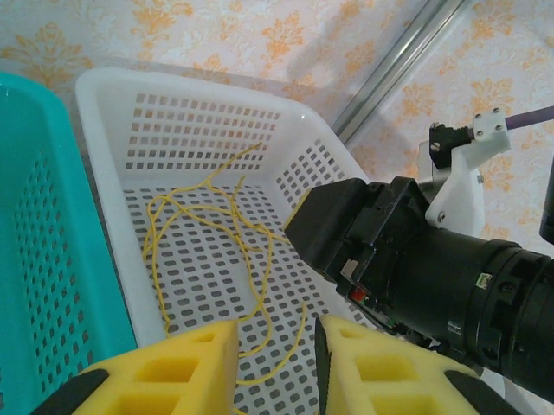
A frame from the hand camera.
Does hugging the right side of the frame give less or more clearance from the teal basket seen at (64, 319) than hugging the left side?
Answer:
More
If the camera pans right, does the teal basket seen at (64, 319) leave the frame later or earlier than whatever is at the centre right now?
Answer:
Earlier
